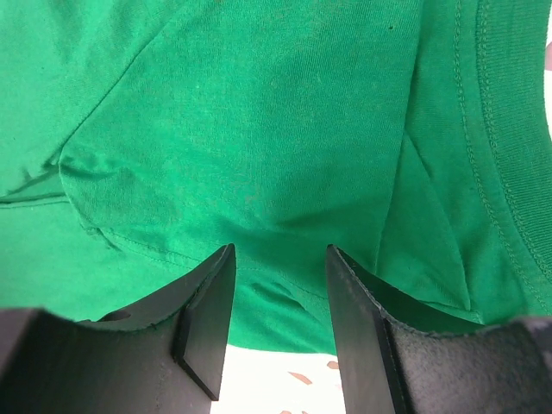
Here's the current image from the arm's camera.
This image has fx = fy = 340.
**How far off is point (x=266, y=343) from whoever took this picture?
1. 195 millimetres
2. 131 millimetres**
1

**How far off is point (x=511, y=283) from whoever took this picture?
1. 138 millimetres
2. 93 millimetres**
1

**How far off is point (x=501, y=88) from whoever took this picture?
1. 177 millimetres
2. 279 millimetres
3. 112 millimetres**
3

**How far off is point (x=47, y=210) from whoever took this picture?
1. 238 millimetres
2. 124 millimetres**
1

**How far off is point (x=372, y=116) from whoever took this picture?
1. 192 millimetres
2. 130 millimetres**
2

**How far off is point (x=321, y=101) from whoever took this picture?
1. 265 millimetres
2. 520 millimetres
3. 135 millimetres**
3

